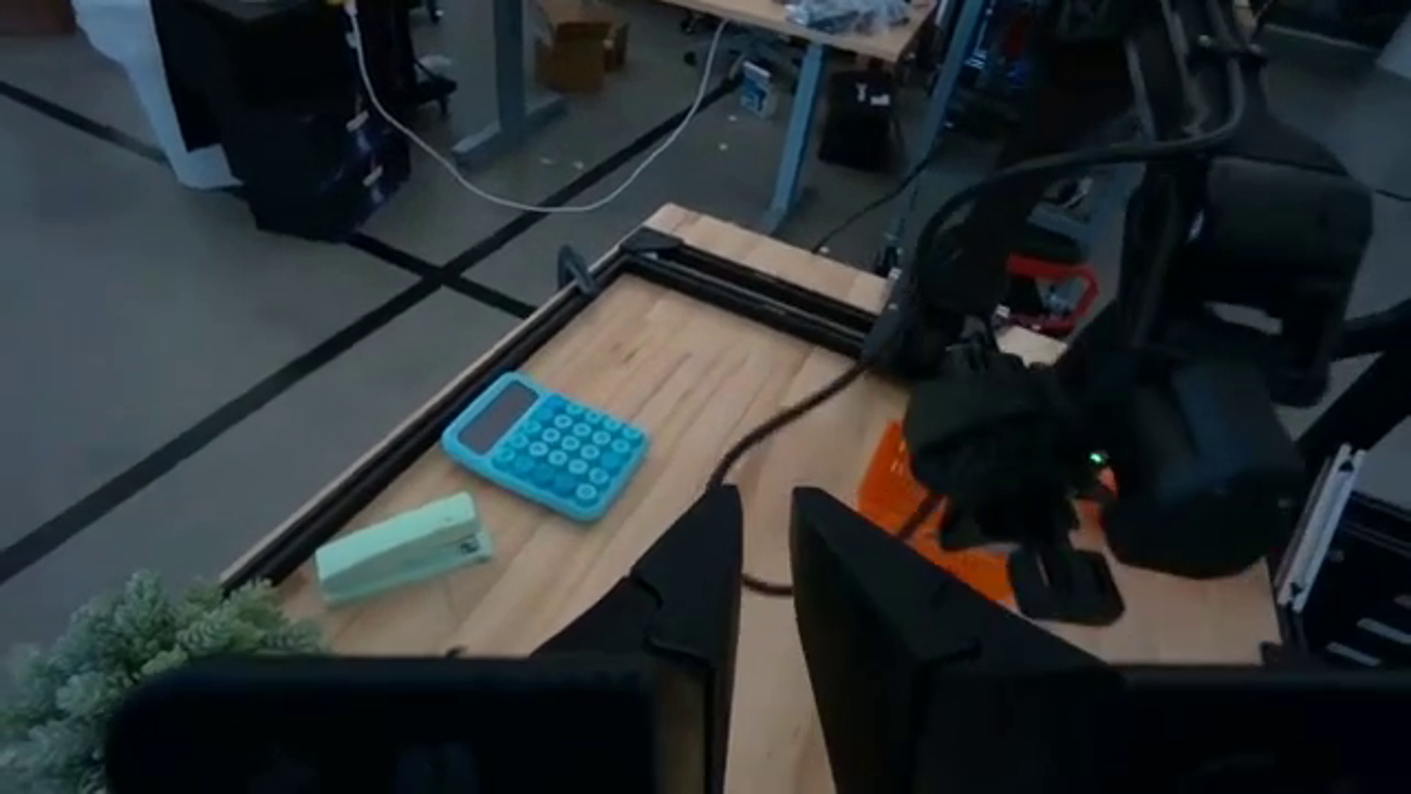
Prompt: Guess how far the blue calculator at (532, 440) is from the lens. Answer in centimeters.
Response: 61.7 cm

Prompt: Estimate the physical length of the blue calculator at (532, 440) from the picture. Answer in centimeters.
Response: 15.9 cm

